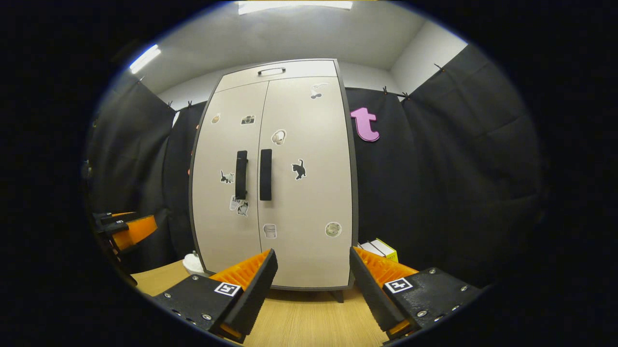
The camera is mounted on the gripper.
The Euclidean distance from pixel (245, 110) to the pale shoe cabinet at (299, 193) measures 37.2 cm.
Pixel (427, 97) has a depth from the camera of 71.5 cm.
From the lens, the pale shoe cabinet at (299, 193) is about 41.0 cm away.
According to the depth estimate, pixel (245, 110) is 46.1 cm from the camera.
